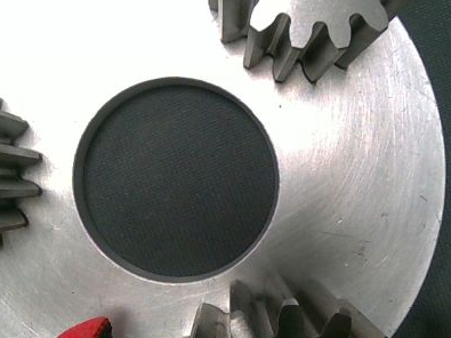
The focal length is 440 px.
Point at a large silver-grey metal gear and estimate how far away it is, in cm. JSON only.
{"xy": [313, 7], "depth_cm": 8.2}
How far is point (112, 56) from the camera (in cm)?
10.5
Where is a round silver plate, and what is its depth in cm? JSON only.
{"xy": [51, 27], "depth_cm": 10.4}
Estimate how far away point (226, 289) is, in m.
0.113
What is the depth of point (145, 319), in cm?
11.2
